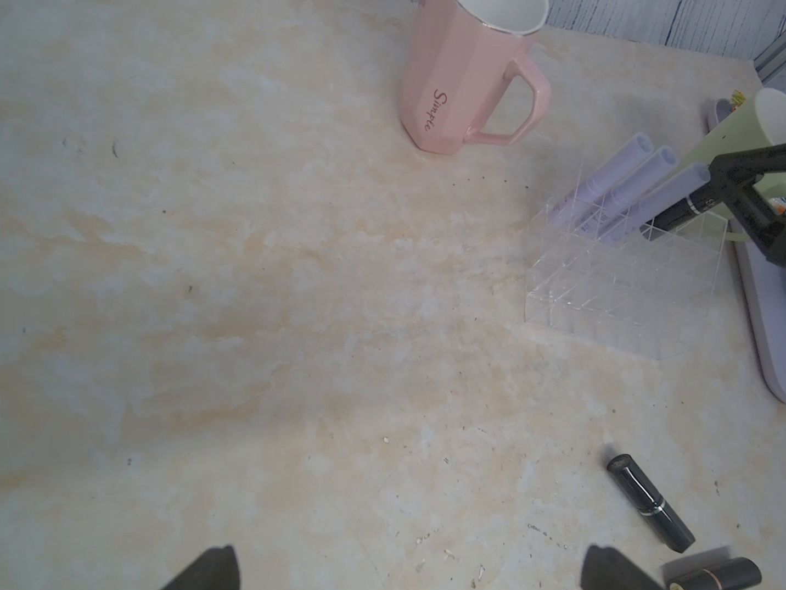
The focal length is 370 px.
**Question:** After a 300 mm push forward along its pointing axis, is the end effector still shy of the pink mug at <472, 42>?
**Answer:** No.

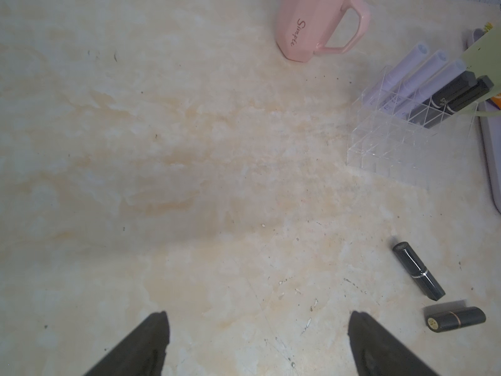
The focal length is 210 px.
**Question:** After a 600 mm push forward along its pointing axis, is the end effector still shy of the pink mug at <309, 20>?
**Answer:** No.

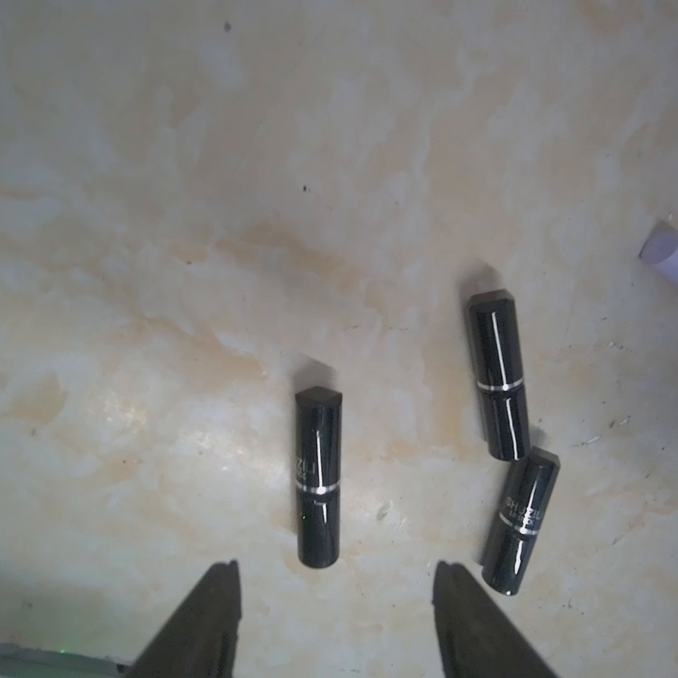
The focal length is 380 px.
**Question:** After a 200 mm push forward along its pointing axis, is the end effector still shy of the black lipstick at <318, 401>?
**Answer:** No.

